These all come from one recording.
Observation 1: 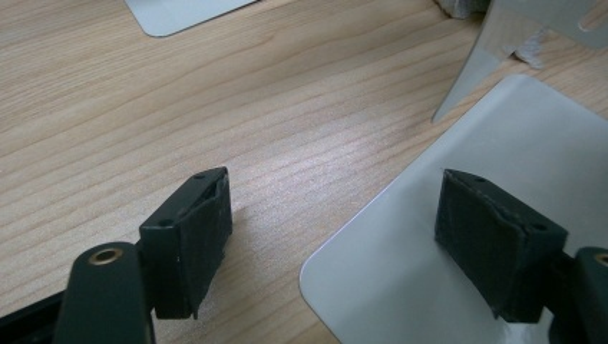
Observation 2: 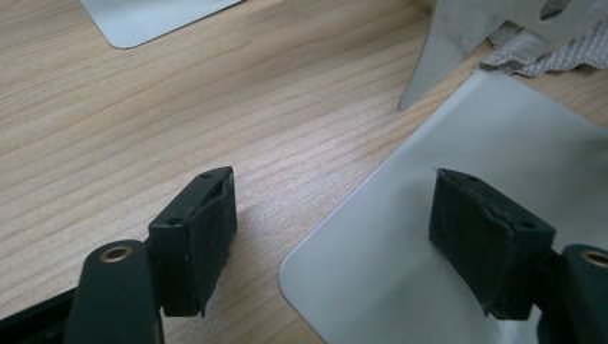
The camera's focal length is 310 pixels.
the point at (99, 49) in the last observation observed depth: 14.9 cm
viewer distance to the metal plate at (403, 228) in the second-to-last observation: 10.7 cm
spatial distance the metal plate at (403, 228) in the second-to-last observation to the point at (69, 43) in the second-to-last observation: 17.3 cm
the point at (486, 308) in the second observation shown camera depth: 7.2 cm
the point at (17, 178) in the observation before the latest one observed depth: 11.4 cm
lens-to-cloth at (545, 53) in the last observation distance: 14.8 cm
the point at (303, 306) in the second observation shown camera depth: 9.5 cm
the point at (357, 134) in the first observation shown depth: 12.6 cm
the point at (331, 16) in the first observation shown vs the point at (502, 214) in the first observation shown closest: the point at (502, 214) in the first observation shown
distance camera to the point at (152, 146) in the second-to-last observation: 12.2 cm
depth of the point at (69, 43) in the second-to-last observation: 14.8 cm
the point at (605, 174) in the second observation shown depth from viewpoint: 12.0 cm
